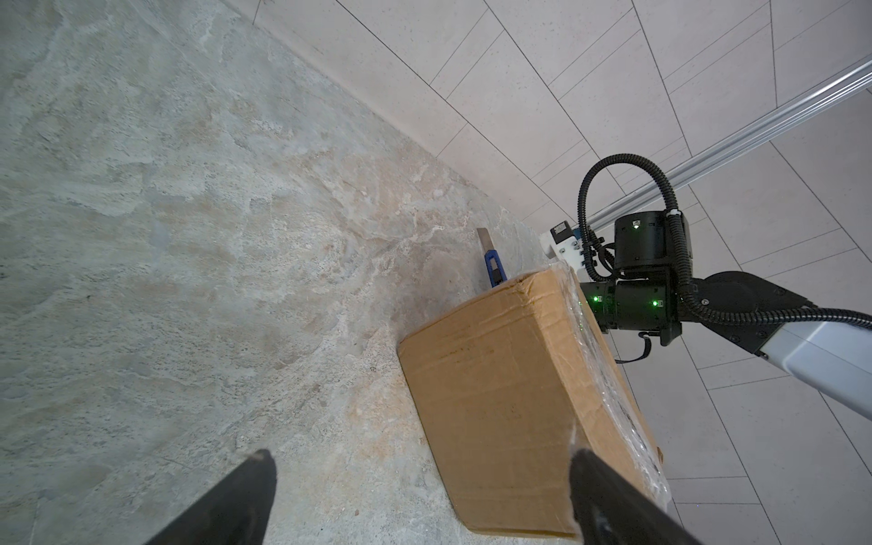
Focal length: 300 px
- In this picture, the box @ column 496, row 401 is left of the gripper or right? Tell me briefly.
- Right!
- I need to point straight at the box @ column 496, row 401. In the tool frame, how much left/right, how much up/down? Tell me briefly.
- It's 6.4 cm right and 10.1 cm down.
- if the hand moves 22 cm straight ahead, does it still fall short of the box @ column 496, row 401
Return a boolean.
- False
